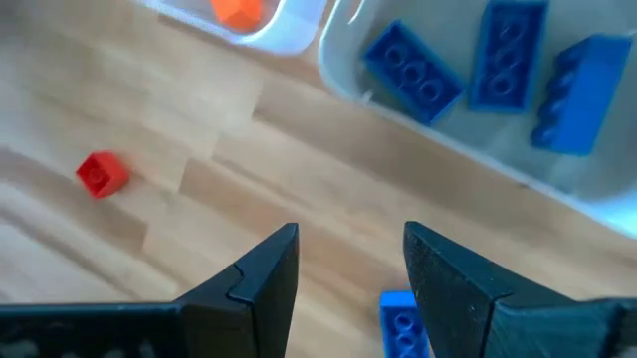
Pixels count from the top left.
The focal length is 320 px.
> How much farther off is the surface at (160, 204) than the surface at (449, 230)?
About 6.1 cm
> How much farther off is the surface at (104, 231) than the grey bin near (478, 130)?
About 9.9 cm
> How much farther off is the surface at (86, 212) than the surface at (461, 186)?
About 9.1 cm
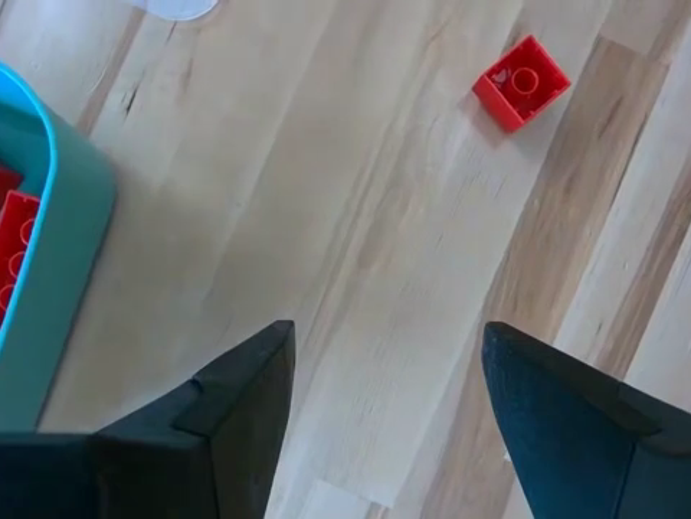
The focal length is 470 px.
> How much farther off is the surface at (297, 267) than the surface at (608, 477)?
About 17.9 cm
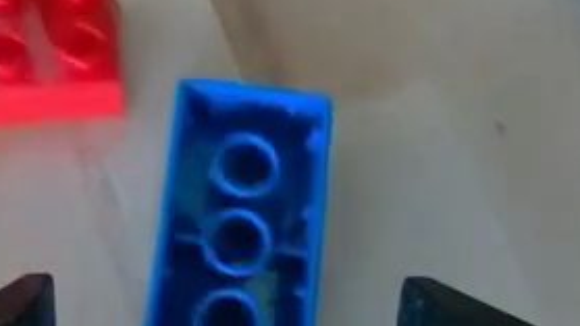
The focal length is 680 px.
> How much farther off is the surface at (379, 231) than the blue brick near (235, 246)?
About 2.8 cm
